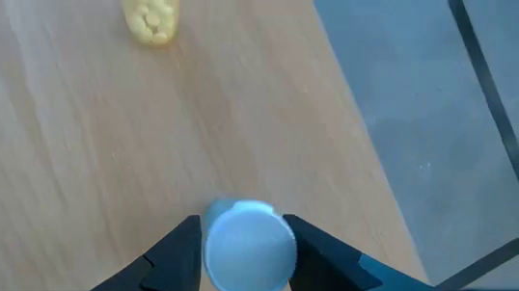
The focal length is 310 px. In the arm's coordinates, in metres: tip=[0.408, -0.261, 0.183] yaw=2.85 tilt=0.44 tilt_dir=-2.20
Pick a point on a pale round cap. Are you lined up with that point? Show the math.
Pale round cap: at (250, 248)
Going straight down, the gripper lands at: (247, 227)
Gap right in the image ≈ -0.004 m
Gap up in the image ≈ -0.003 m
Image right, in the arm's axes = (cos(yaw), sin(yaw)) = (cos(2.85), sin(2.85)) = (-0.958, 0.287)
Image up, in the arm's axes = (-sin(yaw), cos(yaw)) = (-0.287, -0.958)
Move = gap right × image right + gap up × image up = -0.004 × (-0.958, 0.287) + (-0.003) × (-0.287, -0.958) = (0.005, 0.002) m
New position = tip + move = (0.408, -0.261) + (0.005, 0.002) = (0.413, -0.259) m
Distance to move = √(0.005² + 0.002²) = 0.005 m
Lined up (within 0.02 m)? 0.005 < 0.02, so yes
